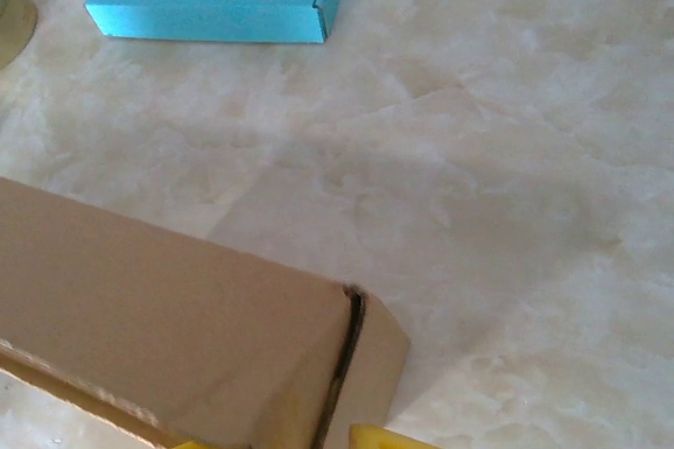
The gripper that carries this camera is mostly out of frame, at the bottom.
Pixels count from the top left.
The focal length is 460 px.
> How far would the fingers have to move in a straight line to touch the blue box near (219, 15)? [inches] Roughly is fine.
13
